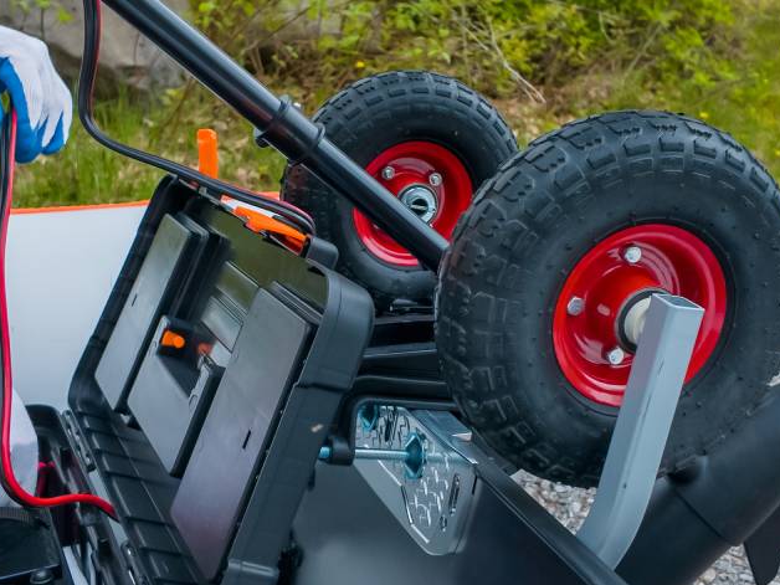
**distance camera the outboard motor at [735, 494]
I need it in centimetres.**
107.4 cm.

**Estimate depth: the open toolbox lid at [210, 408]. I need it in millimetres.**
1059 mm.

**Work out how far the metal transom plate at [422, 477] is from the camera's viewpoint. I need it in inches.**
42.4 in.

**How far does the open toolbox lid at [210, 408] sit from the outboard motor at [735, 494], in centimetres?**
39.4 cm.

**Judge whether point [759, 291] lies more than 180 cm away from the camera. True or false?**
False.

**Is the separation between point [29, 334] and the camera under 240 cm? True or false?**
True.

